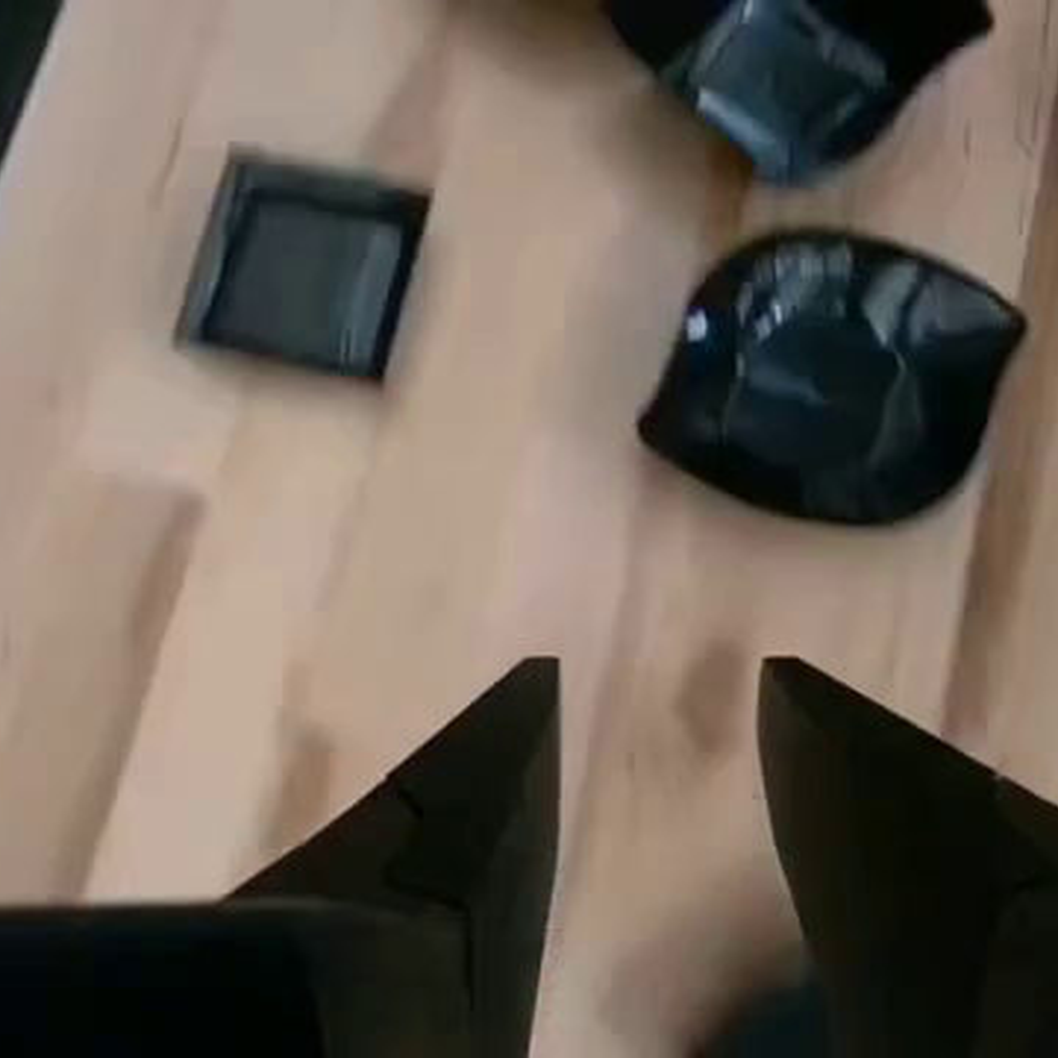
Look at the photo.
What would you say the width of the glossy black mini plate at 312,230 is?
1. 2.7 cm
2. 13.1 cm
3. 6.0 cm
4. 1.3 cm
3.
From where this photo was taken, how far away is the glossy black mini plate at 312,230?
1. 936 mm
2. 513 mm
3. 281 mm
3.
